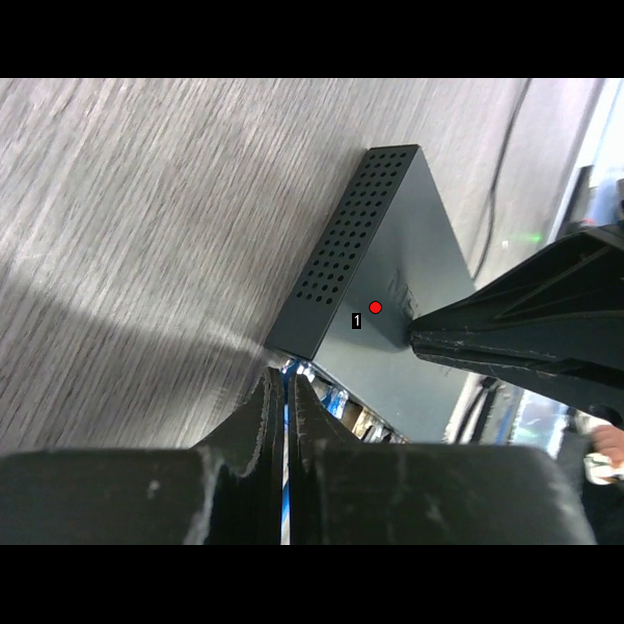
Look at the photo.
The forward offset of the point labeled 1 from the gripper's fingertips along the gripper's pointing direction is 3.1 centimetres.
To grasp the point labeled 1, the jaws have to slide right.
